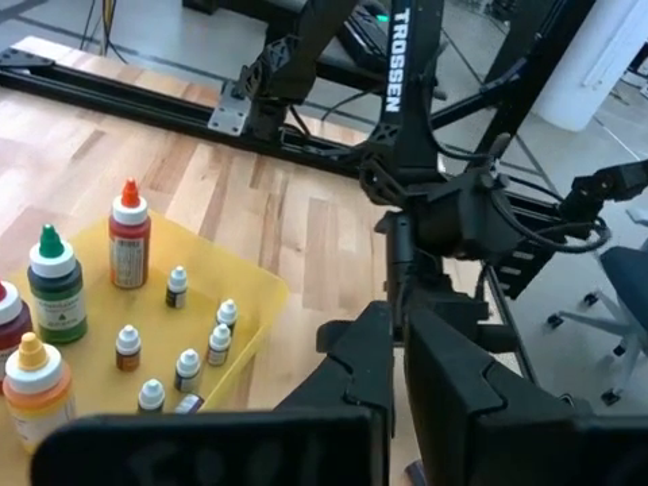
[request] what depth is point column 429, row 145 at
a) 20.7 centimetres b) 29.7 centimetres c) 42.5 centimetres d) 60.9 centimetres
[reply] c
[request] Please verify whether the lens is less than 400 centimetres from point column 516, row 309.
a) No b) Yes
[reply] b
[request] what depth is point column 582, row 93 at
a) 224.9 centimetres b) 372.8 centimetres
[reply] b
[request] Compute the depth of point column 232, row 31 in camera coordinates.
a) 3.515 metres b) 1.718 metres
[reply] a
